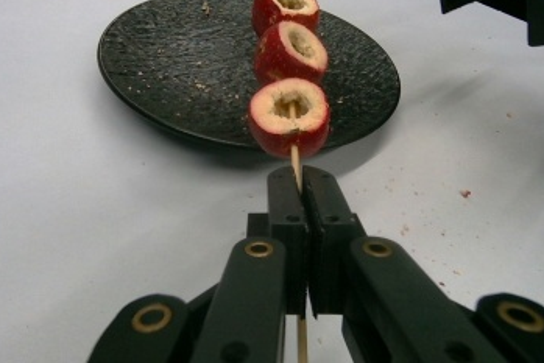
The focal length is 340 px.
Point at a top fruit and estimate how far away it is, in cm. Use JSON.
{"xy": [281, 5], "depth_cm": 13.5}
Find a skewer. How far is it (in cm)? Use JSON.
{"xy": [298, 172], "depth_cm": 10.5}
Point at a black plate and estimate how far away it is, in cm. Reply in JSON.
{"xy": [176, 45], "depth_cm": 24.8}
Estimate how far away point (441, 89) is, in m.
0.286
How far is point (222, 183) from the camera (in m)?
0.183
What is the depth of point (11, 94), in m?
0.207
